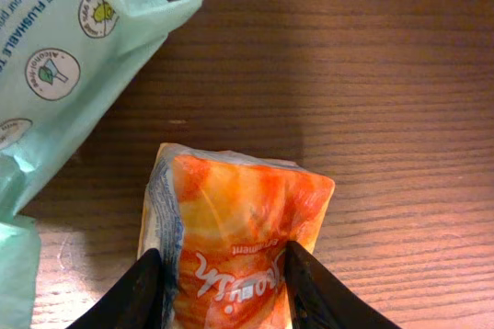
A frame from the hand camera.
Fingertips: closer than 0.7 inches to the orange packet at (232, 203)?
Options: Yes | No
No
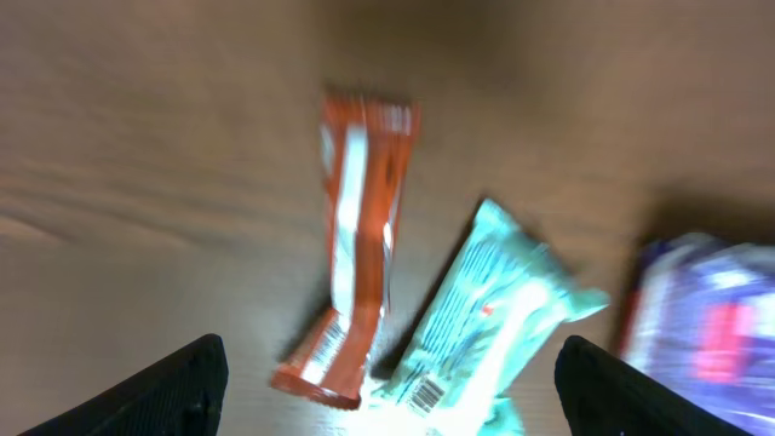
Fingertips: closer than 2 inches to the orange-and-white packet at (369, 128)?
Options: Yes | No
No
